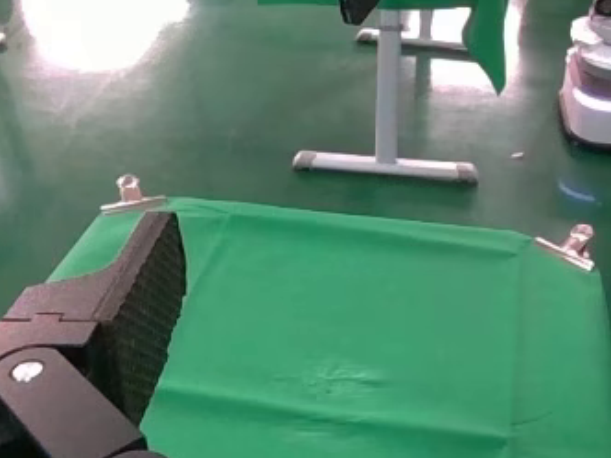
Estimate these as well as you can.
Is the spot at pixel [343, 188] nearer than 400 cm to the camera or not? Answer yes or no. yes
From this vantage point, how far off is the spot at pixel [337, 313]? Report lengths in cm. 81.4
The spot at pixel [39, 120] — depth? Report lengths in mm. 2642
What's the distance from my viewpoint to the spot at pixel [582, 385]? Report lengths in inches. 28.6
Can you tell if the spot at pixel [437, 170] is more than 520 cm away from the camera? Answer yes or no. no
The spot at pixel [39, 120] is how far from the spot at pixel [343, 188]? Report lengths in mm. 1044
